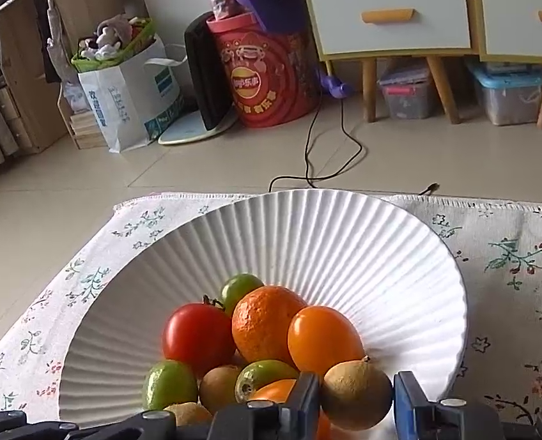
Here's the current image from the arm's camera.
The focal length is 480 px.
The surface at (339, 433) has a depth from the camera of 170 mm.
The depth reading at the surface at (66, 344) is 316 mm.
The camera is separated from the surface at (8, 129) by 1930 mm.
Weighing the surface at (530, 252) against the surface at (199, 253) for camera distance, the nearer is the surface at (530, 252).
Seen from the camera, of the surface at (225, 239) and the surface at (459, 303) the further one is the surface at (225, 239).
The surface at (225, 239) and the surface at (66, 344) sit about 144 mm from each other.
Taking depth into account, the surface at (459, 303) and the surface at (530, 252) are 94 mm apart.
